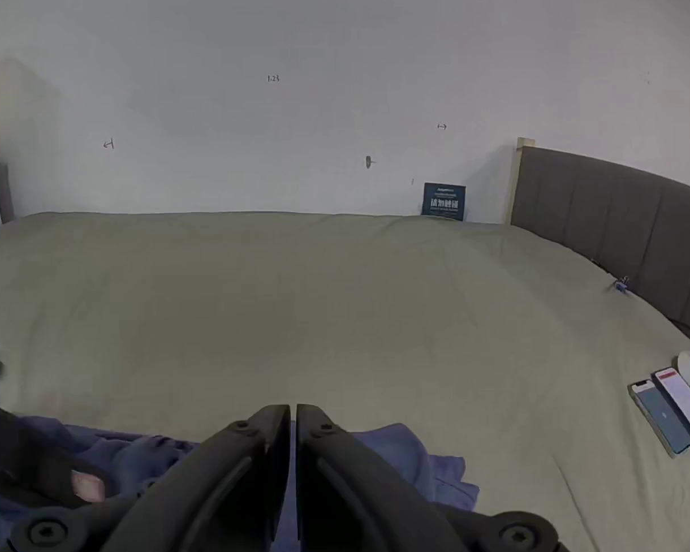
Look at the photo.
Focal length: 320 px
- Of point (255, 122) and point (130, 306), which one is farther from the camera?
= point (255, 122)
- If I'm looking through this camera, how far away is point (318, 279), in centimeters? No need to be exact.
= 59
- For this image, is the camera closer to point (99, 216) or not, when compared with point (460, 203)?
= Yes.
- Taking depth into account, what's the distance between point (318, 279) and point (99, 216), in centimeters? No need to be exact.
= 91
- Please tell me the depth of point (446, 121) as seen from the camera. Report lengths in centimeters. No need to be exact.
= 107
